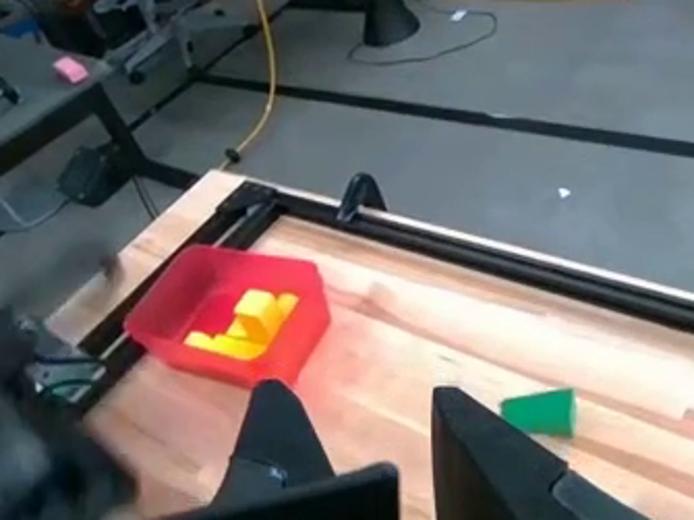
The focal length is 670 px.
**Compared with the point at column 168, row 320, is the point at column 278, row 125 farther from the camera?
A: No B: Yes**
B

**Tell me if the point at column 527, row 241 is farther away than the point at column 456, row 139.
A: Yes B: No**
B

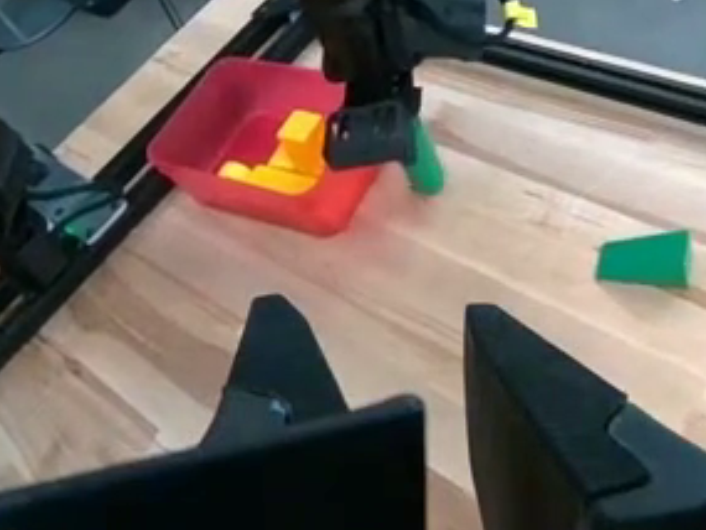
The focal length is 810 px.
**Compared with the point at column 318, row 288, is the point at column 35, row 194 farther from the camera?
A: Yes B: No**
A

**Tell me if the point at column 580, row 33 is farther away than the point at column 110, row 107.
A: No B: Yes**
B

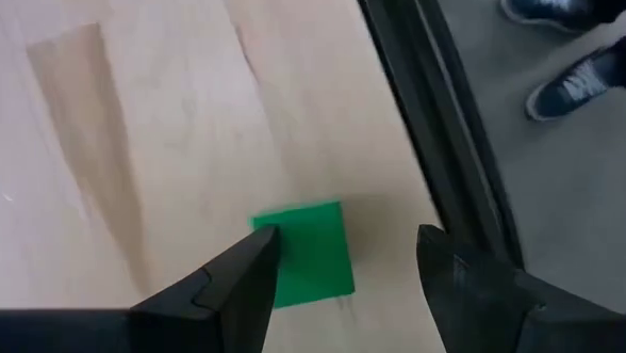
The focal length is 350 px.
**Compared with the point at column 450, row 340, is the point at column 28, row 63 farther from the camera?
A: No B: Yes**
B

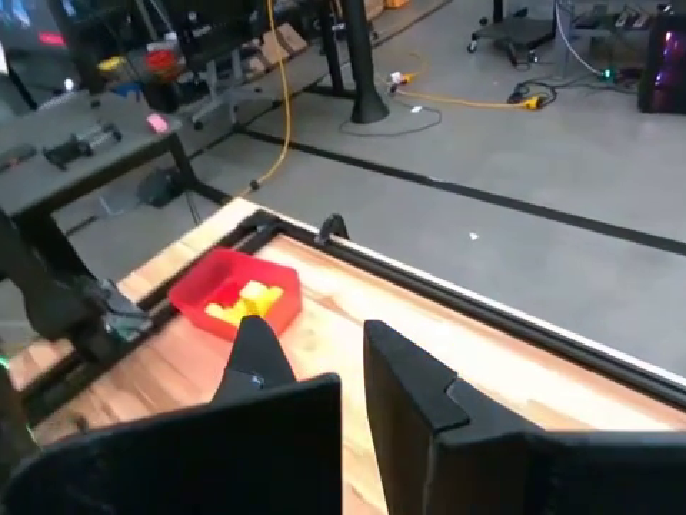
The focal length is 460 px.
**Compared with the point at column 662, row 221, is the point at column 107, row 222 farther from the camera?
A: No B: Yes**
B

